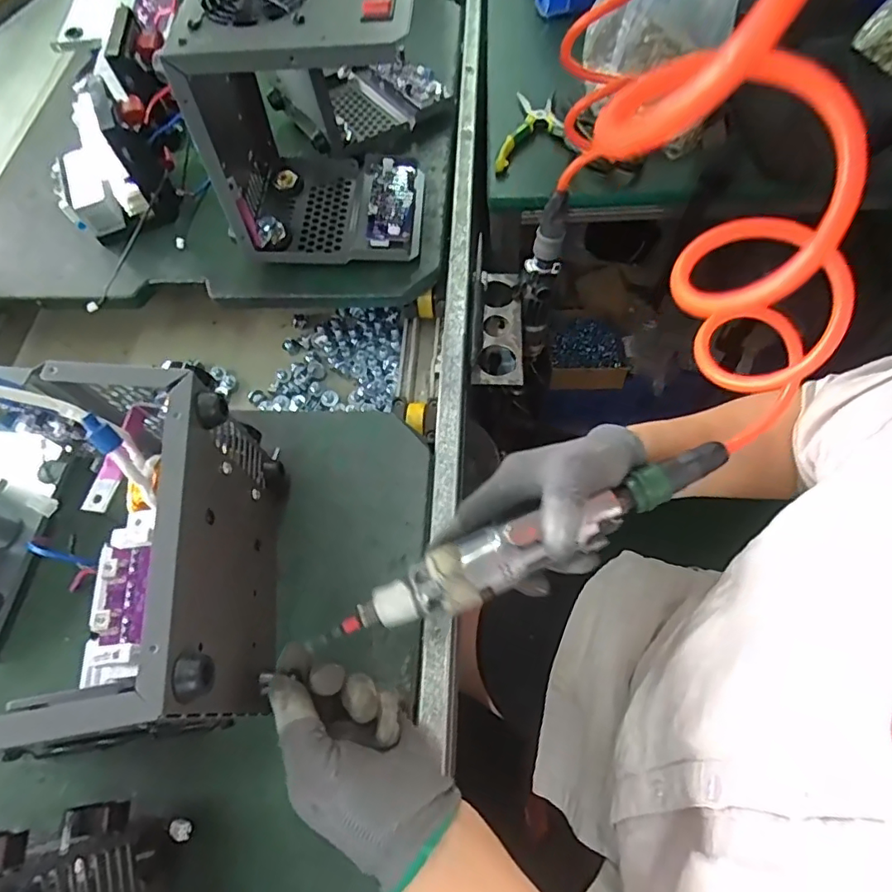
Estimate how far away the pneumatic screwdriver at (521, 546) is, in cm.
34.9
